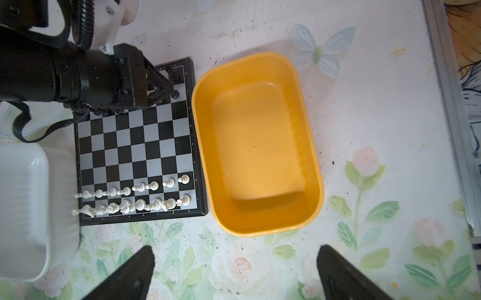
Would lining up on the yellow tray at (x=307, y=155) mean heading right? yes
Forward gap along the tool axis between gripper tips and the yellow tray at (x=307, y=155)? [cm] Reply in plain English. Something like 16cm.
